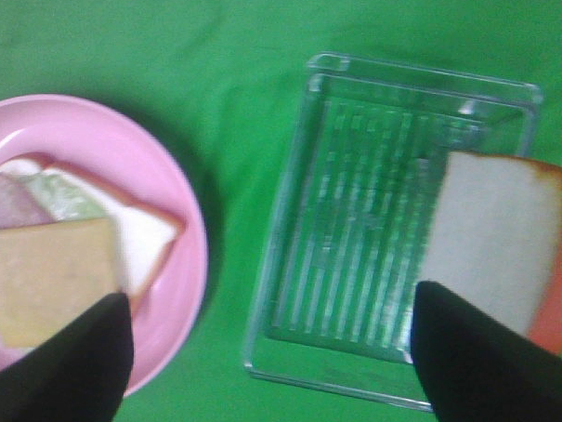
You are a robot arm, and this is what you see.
Operator: How far do I need to slide sideways to line up with the plate at [75, 130] in millimeters? Roughly is fine. Positive means left.
Robot: 126
Operator: What distance along the pointing axis separates the jaws from the plate at [75, 130] in millimeters? Roughly is fine.
Robot: 219
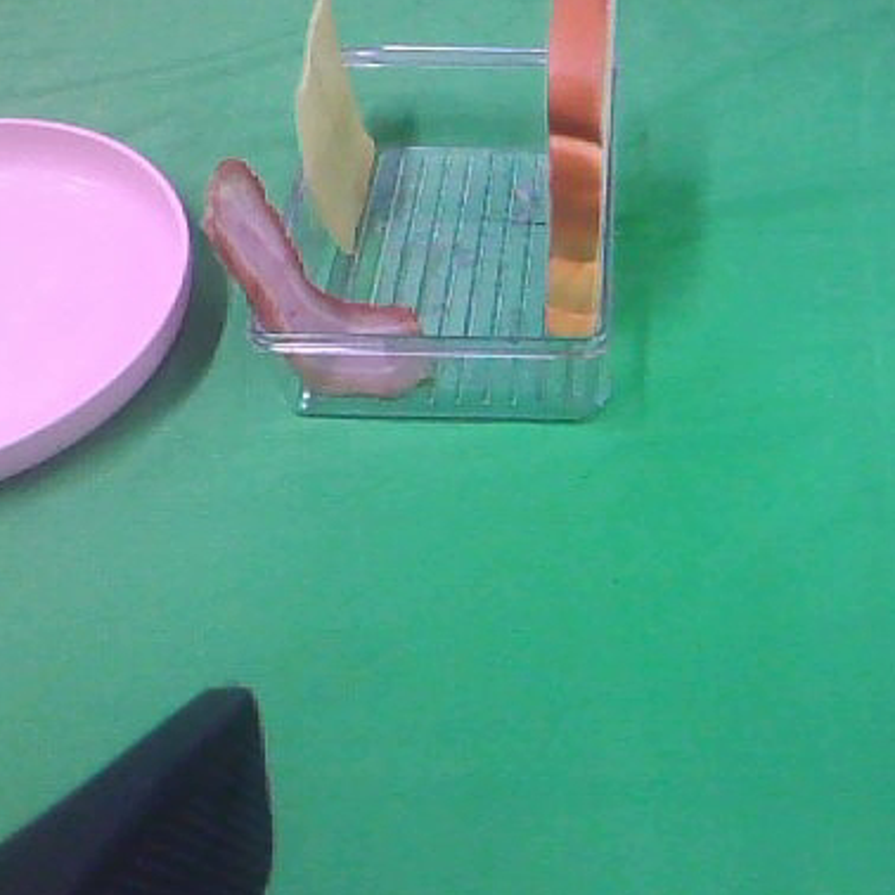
Operator: How far do I need to slide sideways to line up with the bacon strip at [245, 230] in millimeters? Roughly is fine. Positive means left.
Robot: 124
Operator: What distance along the pointing axis separates the jaws from the bacon strip at [245, 230] in millimeters? Roughly is fine.
Robot: 332
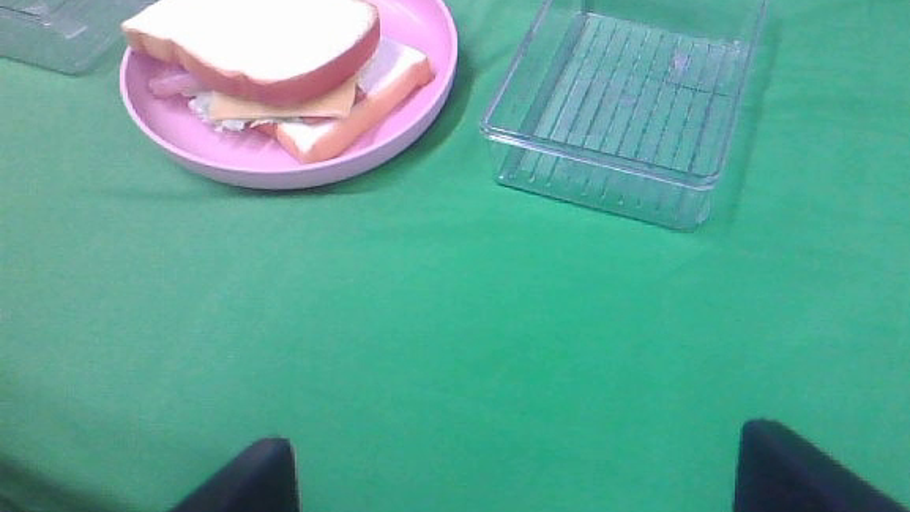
Operator: How far do I need to slide sideways to line up with the slice at [264, 29] in millimeters? Roughly is fine. Positive means left.
Robot: 137
Operator: What distance along the pointing axis separates the jaws from the plate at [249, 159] in millimeters? Roughly is fine.
Robot: 374
